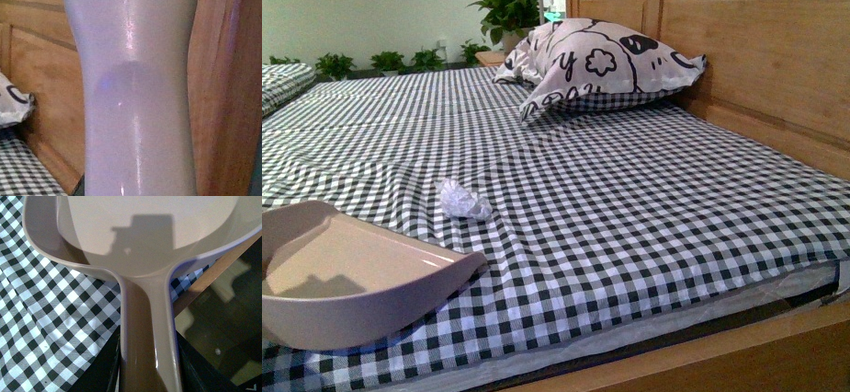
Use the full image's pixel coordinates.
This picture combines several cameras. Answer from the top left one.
camera range to point (x=189, y=28) = 89 mm
viewer distance to the pale brush handle located at (x=131, y=60) = 79 mm
proximity winner point (x=60, y=63) vs point (x=179, y=42) = point (x=179, y=42)
farther one between point (x=96, y=151) and point (x=20, y=61) = point (x=20, y=61)
